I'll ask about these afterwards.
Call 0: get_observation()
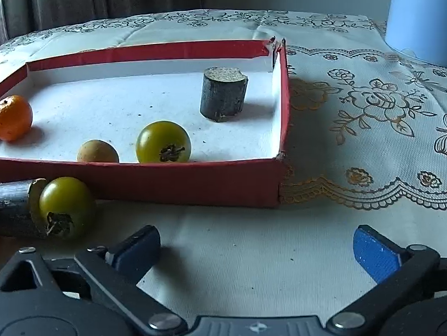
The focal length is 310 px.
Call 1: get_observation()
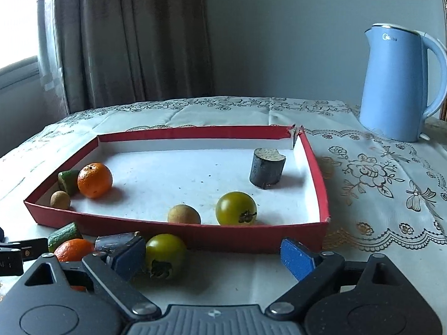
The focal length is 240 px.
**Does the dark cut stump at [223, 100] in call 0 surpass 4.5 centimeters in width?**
no

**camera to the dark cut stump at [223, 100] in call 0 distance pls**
Depth: 23.4 centimeters.

